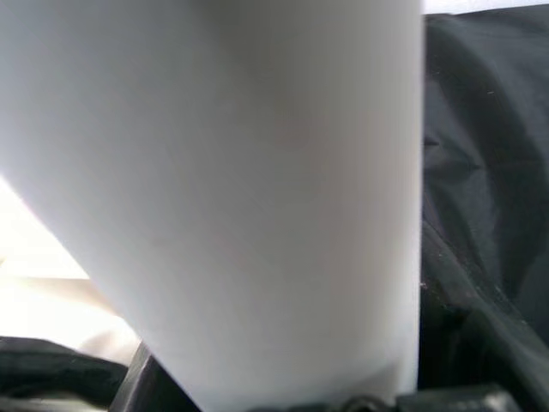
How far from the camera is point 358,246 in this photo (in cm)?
6.2

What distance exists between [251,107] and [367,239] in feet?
0.10

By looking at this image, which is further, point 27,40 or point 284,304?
point 284,304

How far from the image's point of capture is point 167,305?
0.07m

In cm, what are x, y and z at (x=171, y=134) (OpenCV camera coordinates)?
(-1.4, -0.9, 4.8)

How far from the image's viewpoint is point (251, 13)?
0.135ft

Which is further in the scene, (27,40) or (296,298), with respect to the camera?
(296,298)

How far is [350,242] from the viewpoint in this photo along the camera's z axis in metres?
0.06

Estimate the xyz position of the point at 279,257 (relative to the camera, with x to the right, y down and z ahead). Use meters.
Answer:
(0.001, 0.010, 0.059)

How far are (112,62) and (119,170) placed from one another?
0.049 feet

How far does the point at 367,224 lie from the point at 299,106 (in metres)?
0.03

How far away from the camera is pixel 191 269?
6.0cm

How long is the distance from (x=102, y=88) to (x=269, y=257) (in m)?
0.04

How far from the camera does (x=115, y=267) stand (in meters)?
0.06

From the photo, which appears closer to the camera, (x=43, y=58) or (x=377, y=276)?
(x=43, y=58)

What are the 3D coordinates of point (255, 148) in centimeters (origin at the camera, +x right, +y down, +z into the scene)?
(-0.3, -0.7, 4.9)

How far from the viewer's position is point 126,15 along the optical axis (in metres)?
0.04

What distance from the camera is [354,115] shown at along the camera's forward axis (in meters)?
0.05

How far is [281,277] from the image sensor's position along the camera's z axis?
0.06 metres
